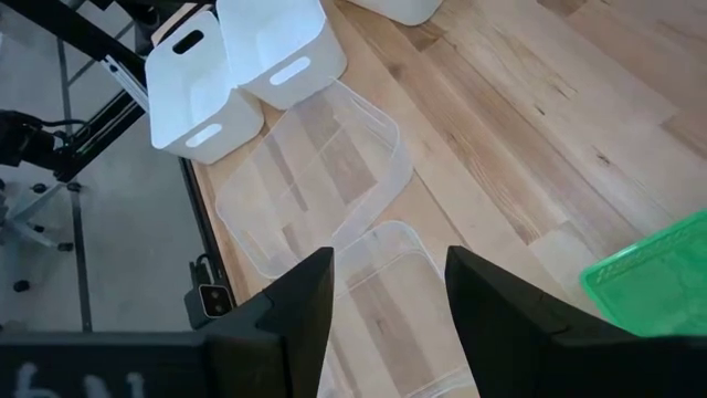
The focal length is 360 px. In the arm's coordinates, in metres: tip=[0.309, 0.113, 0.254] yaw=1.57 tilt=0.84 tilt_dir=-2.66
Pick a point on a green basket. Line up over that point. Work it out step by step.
Green basket: pixel (644, 285)
Where the gripper would land: (504, 314)
Offset right in the image ≈ 0.110 m
Offset up in the image ≈ 0.019 m
Image right, in the arm's axes = (cos(yaw), sin(yaw)) = (cos(1.57), sin(1.57)) = (0.001, 1.000)
Image up, in the arm's axes = (-sin(yaw), cos(yaw)) = (-1.000, 0.001)
Move = offset right × image right + offset up × image up = 0.110 × (0.001, 1.000) + 0.019 × (-1.000, 0.001) = (-0.019, 0.110) m
Goal = tip + move = (0.309, 0.113) + (-0.019, 0.110) = (0.290, 0.223) m
Length of the move = √((-0.019)² + 0.110²) = 0.112 m
Already lined up (within 0.02 m)? 0.112 ≥ 0.02, so no
